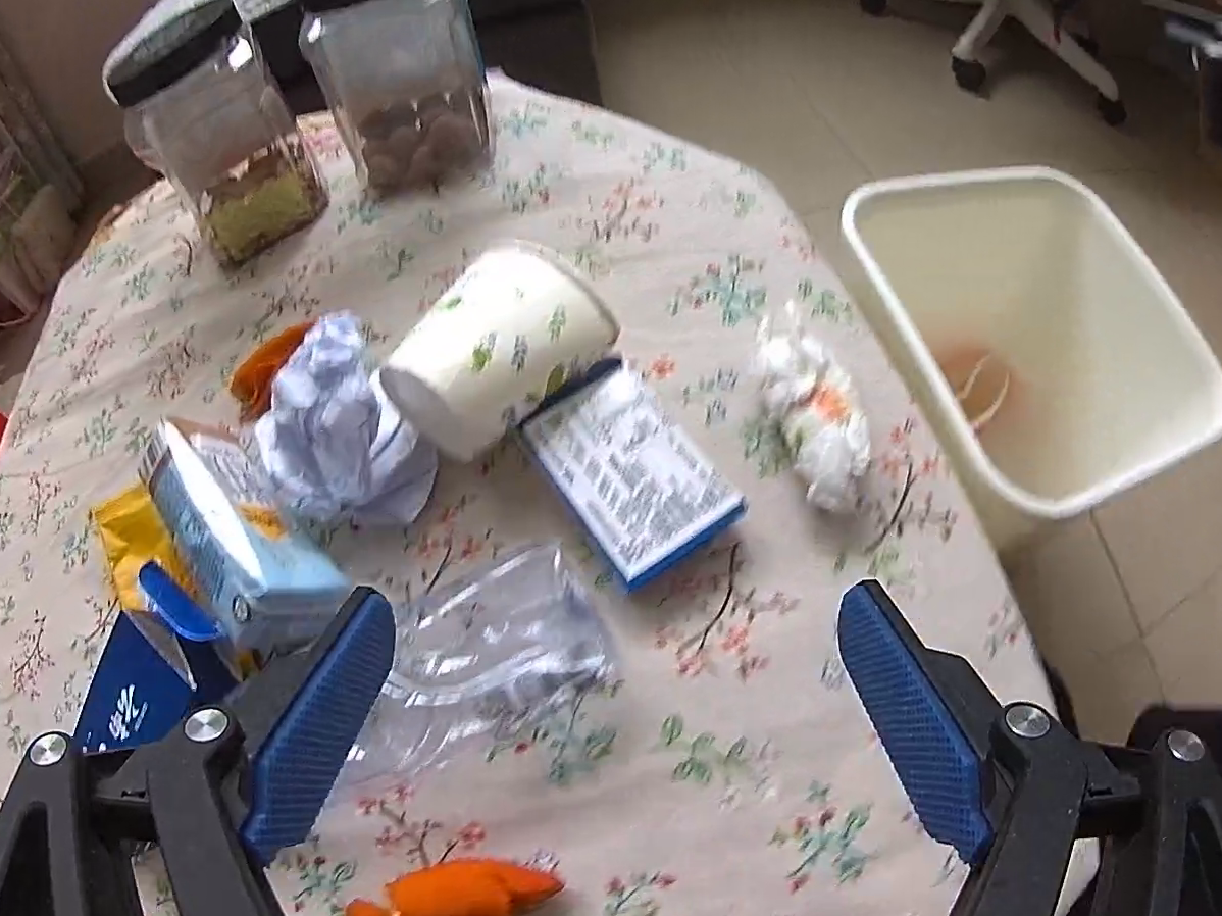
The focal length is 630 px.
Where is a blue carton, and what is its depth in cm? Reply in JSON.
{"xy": [233, 529], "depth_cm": 21.0}
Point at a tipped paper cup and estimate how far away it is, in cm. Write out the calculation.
Location: (498, 346)
Opposite edges: (403, 416), (580, 278)
Size in the image = √((580 - 403)² + (416 - 278)²) = 224 px
True size ≈ 9.1 cm
Distance = focal length × true size / size in the image = 630 × 9.1 / 224 = 25.6 cm
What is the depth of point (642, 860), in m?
0.187
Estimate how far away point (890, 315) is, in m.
0.292
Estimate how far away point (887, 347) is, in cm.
29.1
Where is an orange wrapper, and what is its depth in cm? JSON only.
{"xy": [447, 902], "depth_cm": 16.3}
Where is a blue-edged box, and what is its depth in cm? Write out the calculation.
Location: (630, 478)
Opposite edges: (573, 514), (685, 433)
Size in the image = √((685 - 573)² + (514 - 433)²) = 138 px
True size ≈ 5.4 cm
Distance = focal length × true size / size in the image = 630 × 5.4 / 138 = 24.7 cm
